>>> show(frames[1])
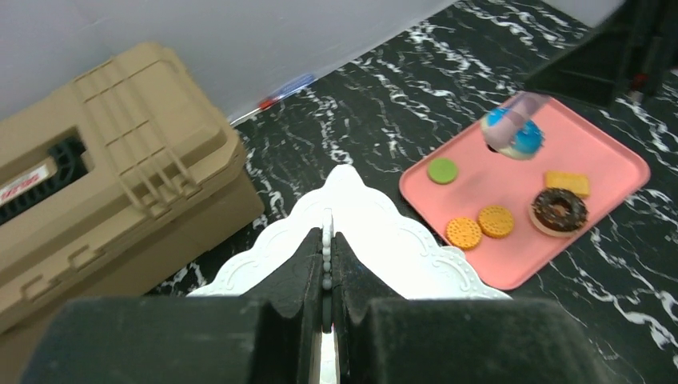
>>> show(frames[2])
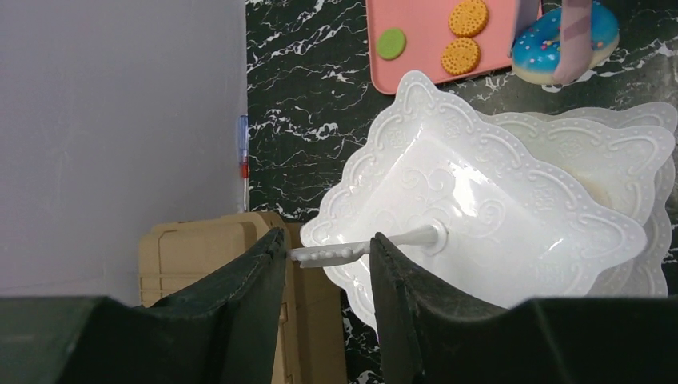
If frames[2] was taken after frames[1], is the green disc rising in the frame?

yes

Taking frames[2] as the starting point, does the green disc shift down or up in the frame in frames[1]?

down

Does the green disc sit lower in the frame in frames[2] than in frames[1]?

no

